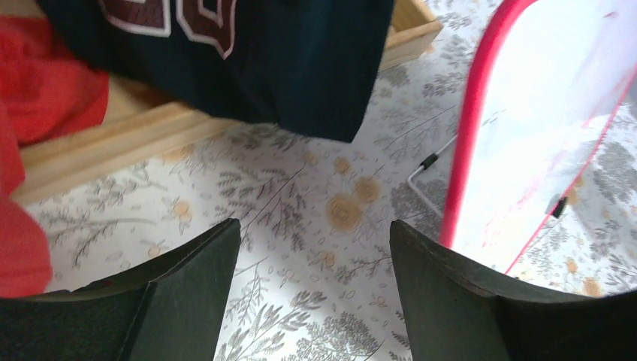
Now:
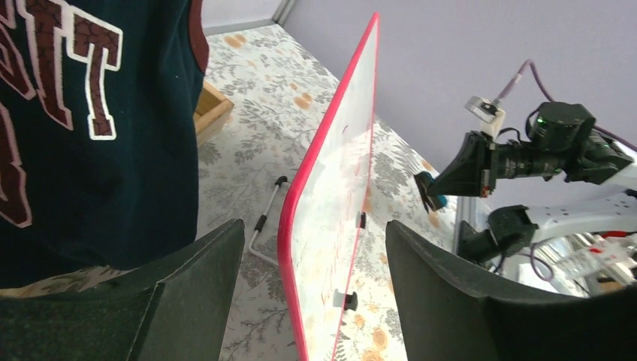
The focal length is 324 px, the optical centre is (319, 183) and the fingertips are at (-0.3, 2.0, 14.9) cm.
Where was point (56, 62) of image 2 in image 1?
out of view
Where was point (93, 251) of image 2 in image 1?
[269, 88]
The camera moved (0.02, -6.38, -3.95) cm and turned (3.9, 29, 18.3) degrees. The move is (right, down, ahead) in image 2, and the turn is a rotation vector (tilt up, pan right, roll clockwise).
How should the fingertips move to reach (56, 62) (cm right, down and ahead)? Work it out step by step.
Match in image 1: out of view, so can't triangulate
Estimated depth ≈ 13.1 cm
Right of the camera ≈ -10.8 cm
Down from the camera ≈ -4.9 cm
From the fingertips = (right, down, depth) - fingertips = (-10.8, -4.9, 13.1) - (-0.3, 2.0, 14.9) = (-10.5, -6.9, -1.8) cm
Would the fingertips close on that exact spot? no
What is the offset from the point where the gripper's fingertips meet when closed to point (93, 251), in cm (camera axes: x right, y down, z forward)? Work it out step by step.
Match in image 1: (269, 88)
Lens distortion: small
Corrected for the turn = (269, 88) rotated by (-3.9, -29, -18.3) degrees = (39, 146)
Disparity in y = 146 - 251 = -105 px
Pixels from centre = 146 - 183 = -37 px
Depth = (focal length × move down - pixels from centre × move ahead) / disparity = (324 × (-6.38) - (-37) × (-3.95)) / (-105) = (-2067.12 - 146.15) / (-105) = -2213.27 / (-105) = 21.1 cm
Right of the camera ≈ -14.9 cm
Down from the camera ≈ 4.5 cm
From the fingertips = (right, down, depth) - fingertips = (-14.9, 4.5, 21.1) - (-0.3, 2.0, 14.9) = (-14.6, 2.5, 6.2) cm
Would the fingertips close on that exact spot? no
